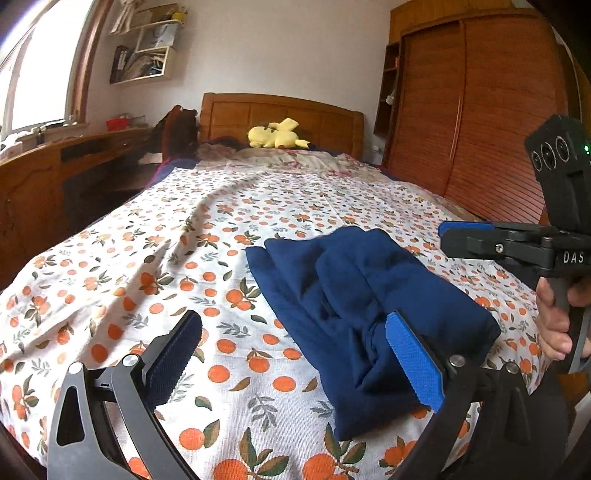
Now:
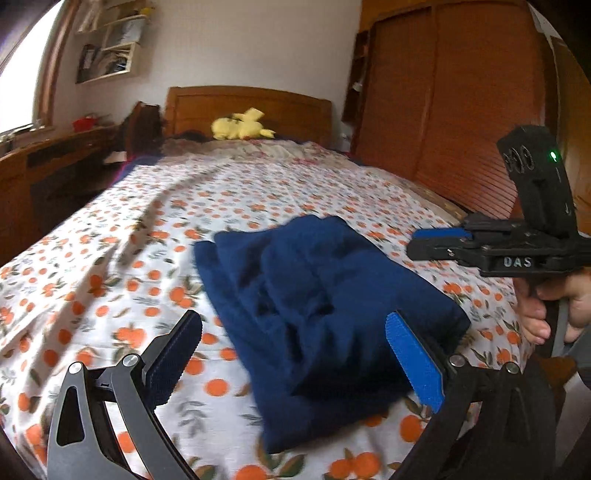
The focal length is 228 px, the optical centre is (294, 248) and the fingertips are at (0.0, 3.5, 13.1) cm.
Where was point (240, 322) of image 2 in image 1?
[303, 325]
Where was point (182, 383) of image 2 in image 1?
[249, 380]
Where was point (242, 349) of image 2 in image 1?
[307, 349]
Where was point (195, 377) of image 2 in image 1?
[262, 374]
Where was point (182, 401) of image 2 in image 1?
[252, 397]
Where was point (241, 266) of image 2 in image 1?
[299, 273]
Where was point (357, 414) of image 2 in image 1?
[409, 407]
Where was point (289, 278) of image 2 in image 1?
[347, 286]
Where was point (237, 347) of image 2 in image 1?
[302, 347]
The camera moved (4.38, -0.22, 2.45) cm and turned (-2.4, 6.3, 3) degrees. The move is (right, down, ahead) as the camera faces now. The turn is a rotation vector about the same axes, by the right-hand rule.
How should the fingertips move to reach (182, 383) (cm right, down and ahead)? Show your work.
Match in image 1: (249, 380)
Lens distortion: too large to triangulate
Depth ≈ 15.5 cm
Right of the camera ≈ -9.7 cm
Down from the camera ≈ 11.8 cm
Offset = (right, down, depth) - fingertips = (-9.7, 11.8, 15.5) - (0.0, 3.5, 13.1) = (-9.7, 8.3, 2.4) cm
Would closing now pinch that exact spot? no
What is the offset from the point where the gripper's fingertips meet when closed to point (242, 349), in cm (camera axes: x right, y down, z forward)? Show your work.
Match in image 1: (307, 349)
Lens distortion: too large to triangulate
Depth ≈ 19.1 cm
Right of the camera ≈ -4.8 cm
Down from the camera ≈ 9.3 cm
Offset = (right, down, depth) - fingertips = (-4.8, 9.3, 19.1) - (0.0, 3.5, 13.1) = (-4.8, 5.8, 6.0) cm
Would closing now pinch that exact spot? no
